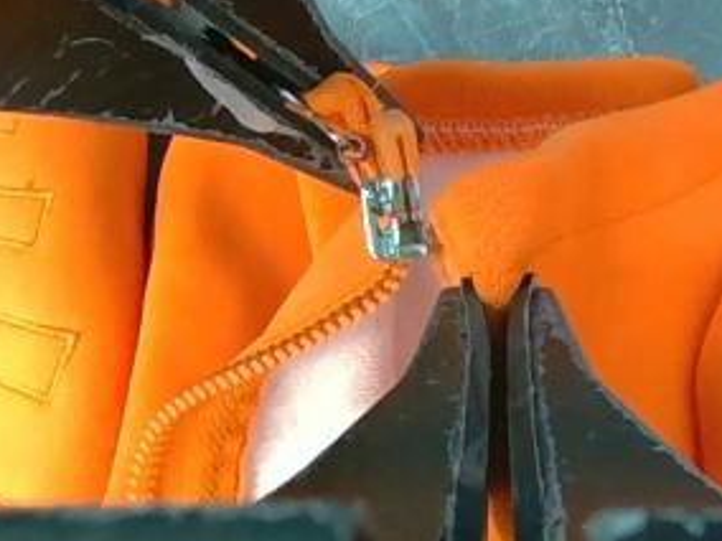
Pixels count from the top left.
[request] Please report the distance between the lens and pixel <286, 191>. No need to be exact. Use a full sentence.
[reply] Looking through the camera, pixel <286, 191> is about 0.24 metres away.
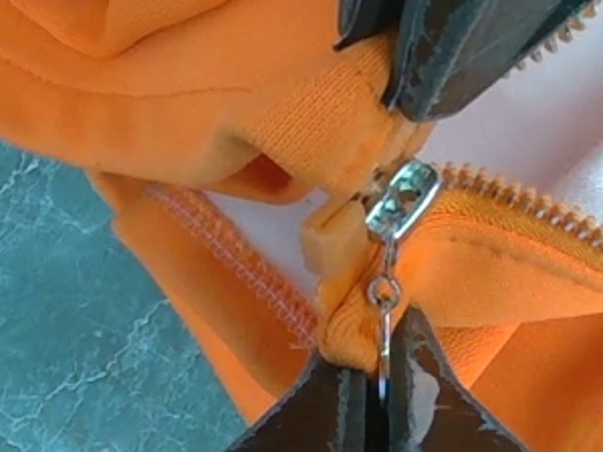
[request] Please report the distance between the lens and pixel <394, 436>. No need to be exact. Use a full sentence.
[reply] Looking through the camera, pixel <394, 436> is about 0.09 metres away.
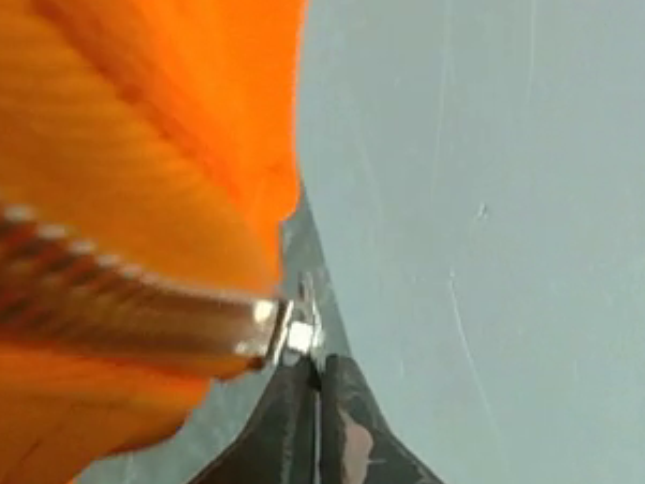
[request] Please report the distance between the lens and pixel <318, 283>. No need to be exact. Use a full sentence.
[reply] Looking through the camera, pixel <318, 283> is about 0.39 metres away.
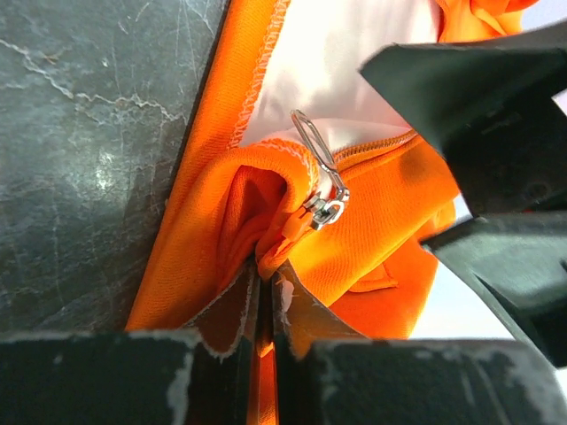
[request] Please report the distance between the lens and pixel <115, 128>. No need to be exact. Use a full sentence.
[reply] Looking through the camera, pixel <115, 128> is about 0.08 metres away.
